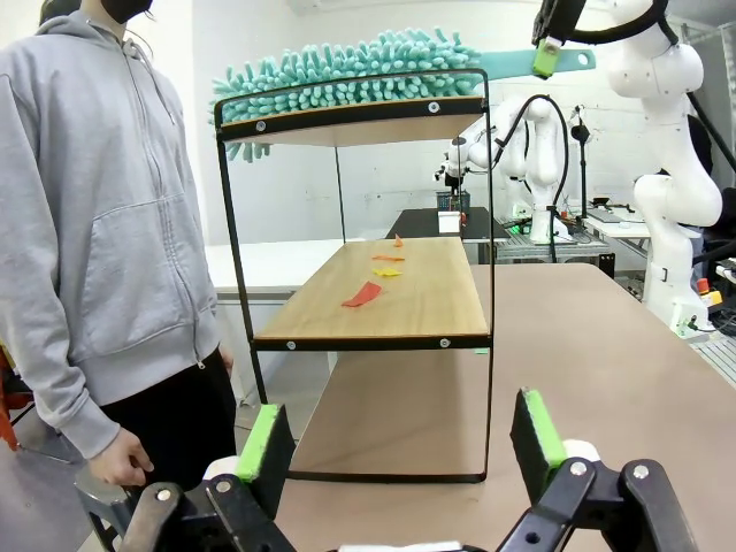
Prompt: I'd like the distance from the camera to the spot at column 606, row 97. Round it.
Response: Approx. 3.03 meters

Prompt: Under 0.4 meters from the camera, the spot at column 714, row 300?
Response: No

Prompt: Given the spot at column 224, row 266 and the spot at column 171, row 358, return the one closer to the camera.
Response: The spot at column 171, row 358

